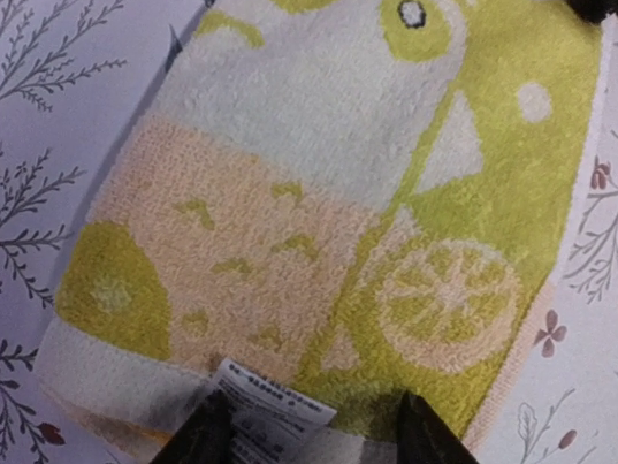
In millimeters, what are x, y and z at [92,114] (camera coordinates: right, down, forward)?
(-69, -37, 109)

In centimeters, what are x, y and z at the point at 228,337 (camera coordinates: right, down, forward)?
(-1.9, 2.6, 9.1)

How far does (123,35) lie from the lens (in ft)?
0.364

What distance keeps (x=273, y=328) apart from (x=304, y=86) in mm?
60

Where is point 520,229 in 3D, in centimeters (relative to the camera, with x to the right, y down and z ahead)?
(5.7, 0.0, 9.5)

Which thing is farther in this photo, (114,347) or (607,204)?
(607,204)

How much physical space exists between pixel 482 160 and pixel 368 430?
76 mm

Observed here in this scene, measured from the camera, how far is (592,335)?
0.346 feet

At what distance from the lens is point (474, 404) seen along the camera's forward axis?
9.3cm

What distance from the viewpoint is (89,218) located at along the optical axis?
0.282 feet

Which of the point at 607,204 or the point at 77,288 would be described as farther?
the point at 607,204

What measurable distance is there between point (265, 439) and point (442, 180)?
0.262 ft

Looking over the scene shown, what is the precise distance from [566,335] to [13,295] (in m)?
0.182

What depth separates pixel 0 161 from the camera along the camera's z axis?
0.108 meters

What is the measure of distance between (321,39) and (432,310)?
0.075 metres

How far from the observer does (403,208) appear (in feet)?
0.308

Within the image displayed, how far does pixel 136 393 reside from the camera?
0.087 metres

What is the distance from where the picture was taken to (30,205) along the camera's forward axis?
107 millimetres

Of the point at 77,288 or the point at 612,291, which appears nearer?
the point at 77,288

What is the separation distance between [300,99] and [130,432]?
99 mm

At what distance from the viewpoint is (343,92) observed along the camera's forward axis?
0.311ft
